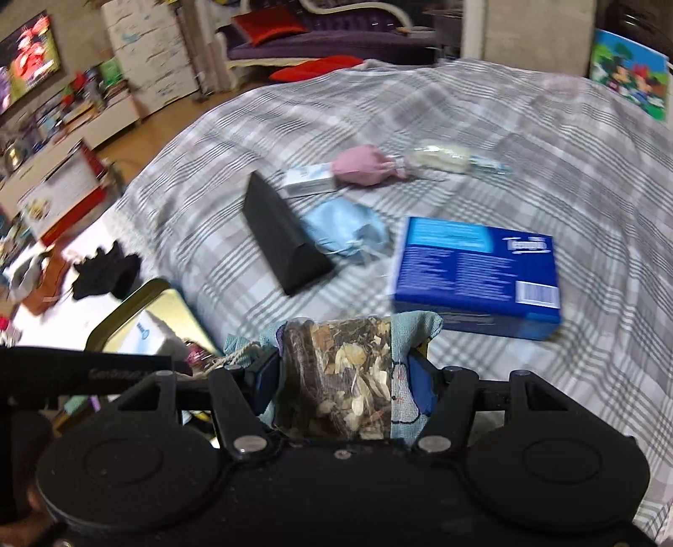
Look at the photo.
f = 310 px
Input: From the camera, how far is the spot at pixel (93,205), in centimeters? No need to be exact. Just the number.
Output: 64
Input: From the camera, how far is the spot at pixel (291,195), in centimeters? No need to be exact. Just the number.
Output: 44
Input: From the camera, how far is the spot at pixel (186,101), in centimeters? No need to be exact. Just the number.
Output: 210
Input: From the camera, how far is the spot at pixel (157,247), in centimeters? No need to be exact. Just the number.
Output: 46
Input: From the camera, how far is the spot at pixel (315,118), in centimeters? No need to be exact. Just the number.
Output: 54
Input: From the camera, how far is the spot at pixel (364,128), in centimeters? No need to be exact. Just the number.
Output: 51
